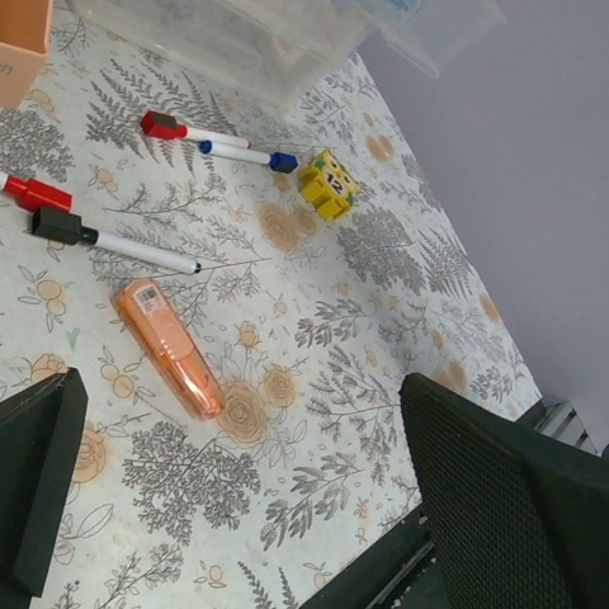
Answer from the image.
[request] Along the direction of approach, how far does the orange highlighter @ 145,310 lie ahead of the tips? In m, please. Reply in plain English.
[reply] Ignoring sideways offset, the orange highlighter @ 145,310 is ahead of the fingertips along the approach axis by 0.106 metres.
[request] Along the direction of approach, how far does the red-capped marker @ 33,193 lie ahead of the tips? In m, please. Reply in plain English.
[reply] Ignoring sideways offset, the red-capped marker @ 33,193 is ahead of the fingertips along the approach axis by 0.142 metres.
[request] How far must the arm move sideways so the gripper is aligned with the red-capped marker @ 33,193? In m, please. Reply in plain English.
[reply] The left/right gap between the gripper fingers and the red-capped marker @ 33,193 measures 0.107 metres to the left.
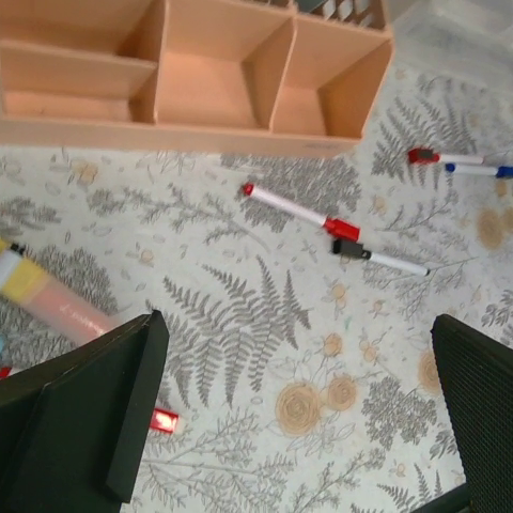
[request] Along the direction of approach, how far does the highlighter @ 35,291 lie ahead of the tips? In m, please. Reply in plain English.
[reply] Ignoring sideways offset, the highlighter @ 35,291 is ahead of the fingertips along the approach axis by 0.071 metres.
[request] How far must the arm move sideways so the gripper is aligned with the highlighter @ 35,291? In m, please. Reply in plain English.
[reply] The left/right gap between the gripper fingers and the highlighter @ 35,291 measures 0.149 metres to the left.
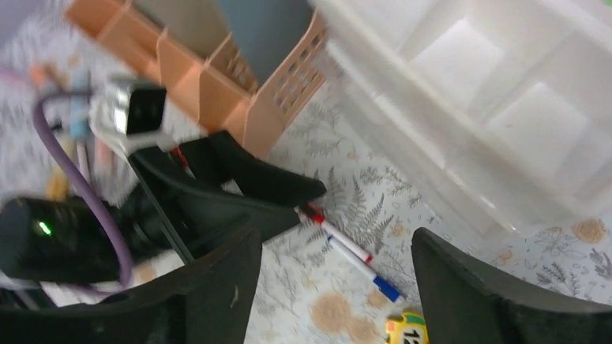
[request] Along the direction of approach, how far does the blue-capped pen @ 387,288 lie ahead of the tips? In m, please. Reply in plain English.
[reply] Ignoring sideways offset, the blue-capped pen @ 387,288 is ahead of the fingertips along the approach axis by 0.077 metres.
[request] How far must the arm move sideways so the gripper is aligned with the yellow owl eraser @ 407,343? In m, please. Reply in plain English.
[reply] The left/right gap between the gripper fingers and the yellow owl eraser @ 407,343 measures 0.073 metres to the right.
